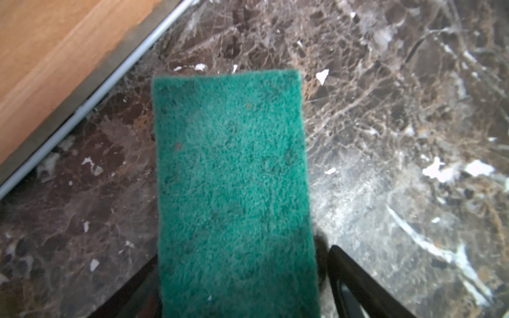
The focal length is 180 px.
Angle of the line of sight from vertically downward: 2 deg
